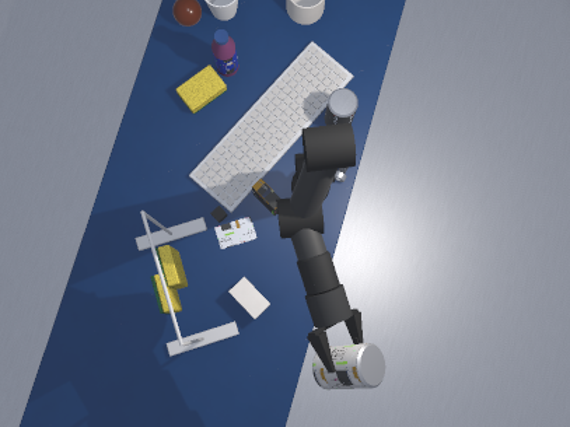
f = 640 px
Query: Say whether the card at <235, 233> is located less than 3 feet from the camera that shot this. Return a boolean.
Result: false
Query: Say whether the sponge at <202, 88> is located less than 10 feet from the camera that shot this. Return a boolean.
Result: true
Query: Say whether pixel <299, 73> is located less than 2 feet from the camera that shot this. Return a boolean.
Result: false
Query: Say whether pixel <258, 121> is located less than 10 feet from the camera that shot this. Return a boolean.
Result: true
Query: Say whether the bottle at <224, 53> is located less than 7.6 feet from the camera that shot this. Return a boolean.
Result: true
